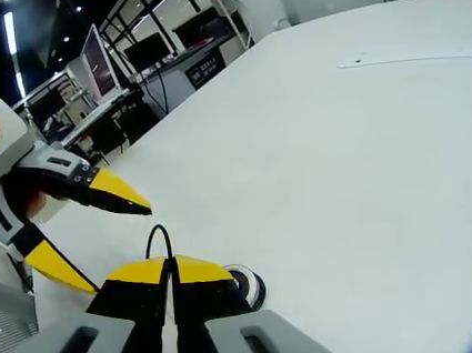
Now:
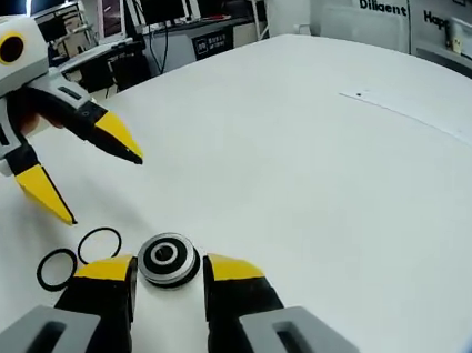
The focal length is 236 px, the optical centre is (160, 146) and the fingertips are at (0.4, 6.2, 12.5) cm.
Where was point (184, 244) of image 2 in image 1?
[244, 273]
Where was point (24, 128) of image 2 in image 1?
[31, 208]
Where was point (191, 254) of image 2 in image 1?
[253, 280]
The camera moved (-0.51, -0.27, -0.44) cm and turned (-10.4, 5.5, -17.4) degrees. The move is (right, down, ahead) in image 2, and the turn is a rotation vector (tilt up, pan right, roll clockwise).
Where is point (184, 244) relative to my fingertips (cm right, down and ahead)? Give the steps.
Same point in image 1: (244, 273)
Lens distortion: too large to triangulate
Depth ≈ 15.7 cm
Right of the camera ≈ 1.7 cm
Down from the camera ≈ 7.0 cm
Offset = (right, down, depth) - fingertips = (1.7, 7.0, 15.7) - (0.4, 6.2, 12.5) = (1.3, 0.8, 3.2) cm
Is that point where the fingertips would close? no
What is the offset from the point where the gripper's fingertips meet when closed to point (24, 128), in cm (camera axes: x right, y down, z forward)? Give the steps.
Same point in image 1: (31, 208)
Lens distortion: too large to triangulate
Depth ≈ 21.7 cm
Right of the camera ≈ -14.2 cm
Down from the camera ≈ -1.9 cm
Offset = (right, down, depth) - fingertips = (-14.2, -1.9, 21.7) - (0.4, 6.2, 12.5) = (-14.6, -8.1, 9.2) cm
Is that point where the fingertips would close? no
